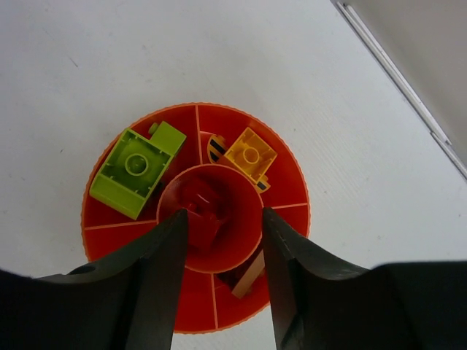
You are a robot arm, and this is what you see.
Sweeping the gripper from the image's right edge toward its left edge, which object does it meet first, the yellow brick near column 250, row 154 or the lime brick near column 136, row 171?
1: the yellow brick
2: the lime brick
1: the yellow brick
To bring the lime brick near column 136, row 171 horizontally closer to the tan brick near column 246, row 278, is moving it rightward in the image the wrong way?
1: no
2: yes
1: no
